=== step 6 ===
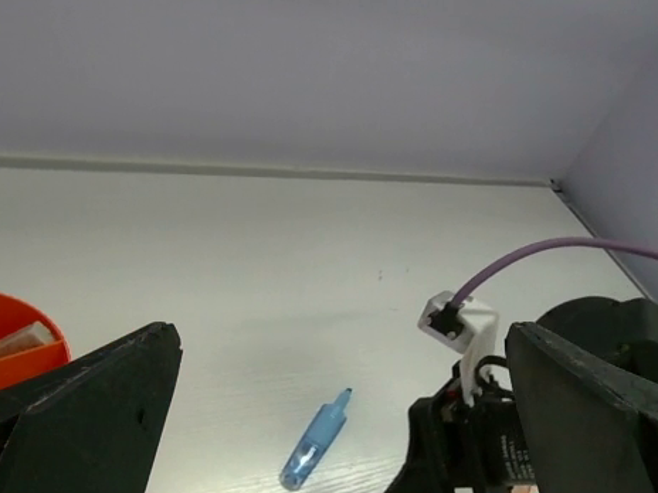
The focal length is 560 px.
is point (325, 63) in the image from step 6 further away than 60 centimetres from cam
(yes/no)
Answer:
Yes
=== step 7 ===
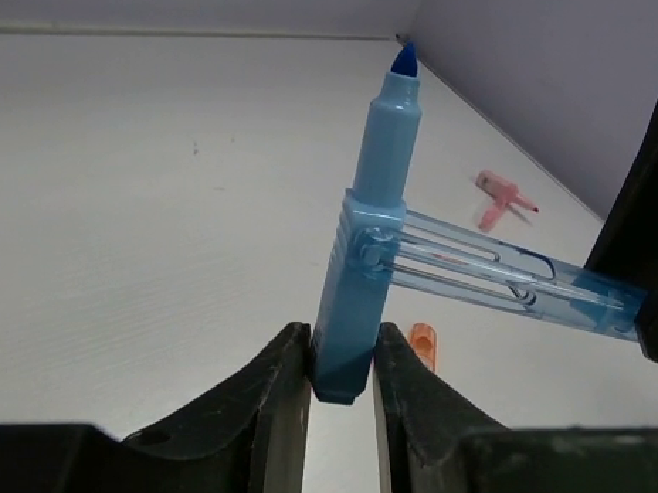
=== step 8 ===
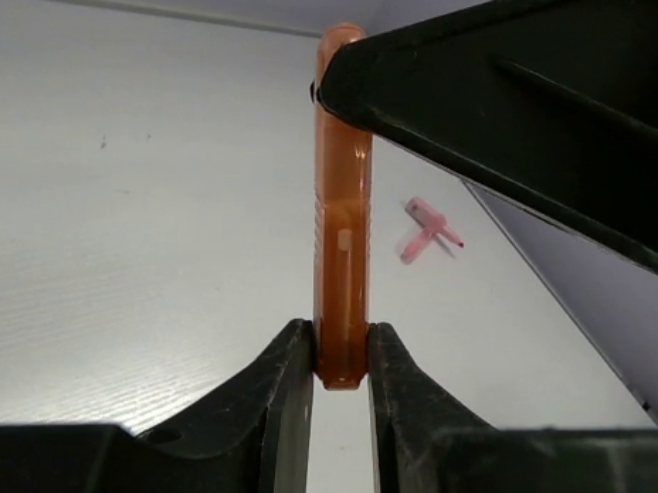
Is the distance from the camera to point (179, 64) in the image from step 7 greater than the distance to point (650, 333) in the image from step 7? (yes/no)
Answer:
Yes
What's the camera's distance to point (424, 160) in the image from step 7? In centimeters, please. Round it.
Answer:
64
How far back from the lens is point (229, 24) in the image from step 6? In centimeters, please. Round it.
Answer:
66
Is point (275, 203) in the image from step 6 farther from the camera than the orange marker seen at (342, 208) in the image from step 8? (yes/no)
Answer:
Yes
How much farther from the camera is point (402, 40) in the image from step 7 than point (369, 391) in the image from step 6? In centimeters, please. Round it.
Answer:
38
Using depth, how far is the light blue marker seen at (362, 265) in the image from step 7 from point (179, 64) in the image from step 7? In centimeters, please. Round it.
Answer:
55
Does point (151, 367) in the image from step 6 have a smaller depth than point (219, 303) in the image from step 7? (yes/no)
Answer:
Yes
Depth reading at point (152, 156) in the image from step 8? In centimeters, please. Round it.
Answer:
49
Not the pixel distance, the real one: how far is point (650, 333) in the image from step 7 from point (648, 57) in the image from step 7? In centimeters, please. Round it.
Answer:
68
